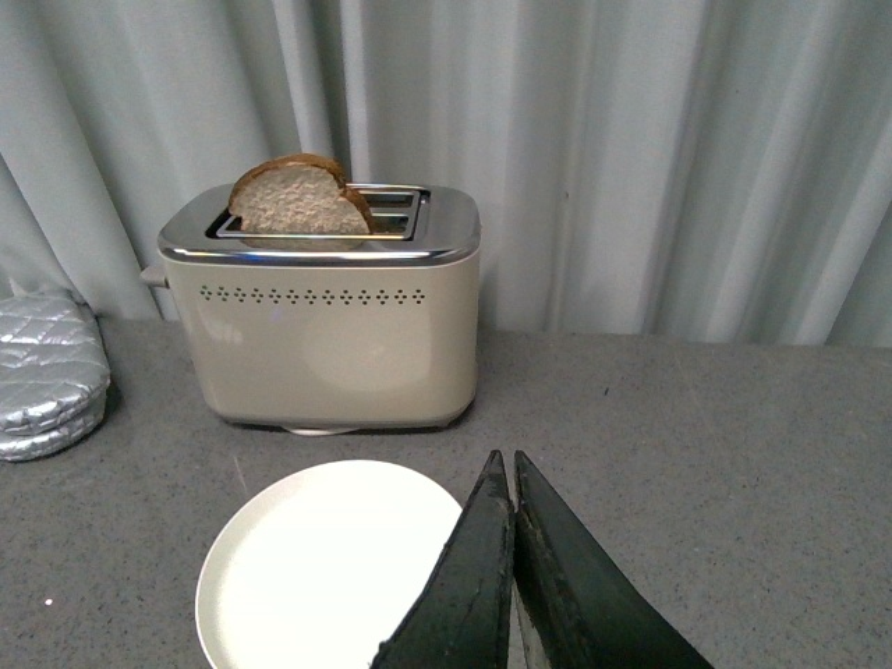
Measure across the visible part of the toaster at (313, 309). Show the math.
Actual size ≈ 23.7 cm
Edge pixels: (179, 309), (477, 309)
Size in the image = 477 - 179 = 298 px
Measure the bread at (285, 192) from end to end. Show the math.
Actual size ≈ 9.6 cm
Edge pixels: (232, 191), (361, 195)
Size in the image = sqrt((361 - 232)^2 + (195 - 191)^2) = 129 px
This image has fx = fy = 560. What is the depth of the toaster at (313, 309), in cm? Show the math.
Distance from the camera = focal length * actual size / size in the image = 560 * 23.7 / 298 = 44.5 cm
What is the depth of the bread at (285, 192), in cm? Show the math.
Distance from the camera = focal length * actual size / size in the image = 560 * 9.6 / 129 = 41.7 cm
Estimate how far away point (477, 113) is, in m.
0.557
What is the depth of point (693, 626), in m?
0.354
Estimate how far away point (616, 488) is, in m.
0.451
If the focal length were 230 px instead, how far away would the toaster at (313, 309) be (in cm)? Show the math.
Distance from the camera = focal length * actual size / size in the image = 230 * 23.7 / 298 = 18.3 cm
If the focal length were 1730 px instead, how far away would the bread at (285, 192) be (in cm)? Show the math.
Distance from the camera = focal length * actual size / size in the image = 1730 * 9.6 / 129 = 128.7 cm
